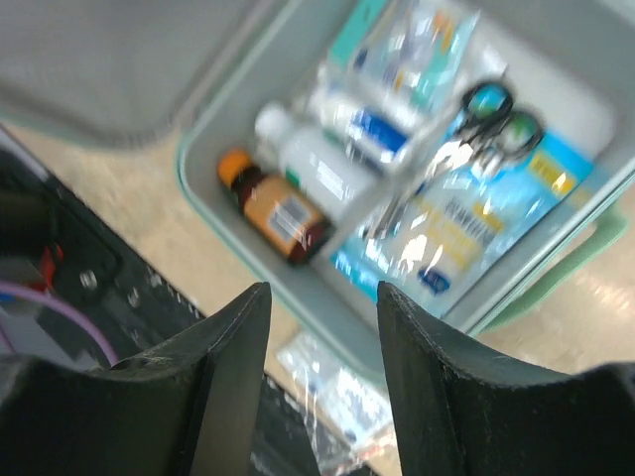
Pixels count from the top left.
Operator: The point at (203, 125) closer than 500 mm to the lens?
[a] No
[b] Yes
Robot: [b]
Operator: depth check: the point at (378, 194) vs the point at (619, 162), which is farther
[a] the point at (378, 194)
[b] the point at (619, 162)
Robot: [a]
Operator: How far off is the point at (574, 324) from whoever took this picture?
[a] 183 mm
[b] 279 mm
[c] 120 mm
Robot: [b]
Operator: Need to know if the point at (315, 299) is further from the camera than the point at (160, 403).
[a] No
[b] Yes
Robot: [b]
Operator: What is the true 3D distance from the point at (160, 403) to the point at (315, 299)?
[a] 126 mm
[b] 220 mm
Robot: [b]
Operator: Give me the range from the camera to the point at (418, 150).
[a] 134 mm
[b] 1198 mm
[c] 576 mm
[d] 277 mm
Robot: [d]
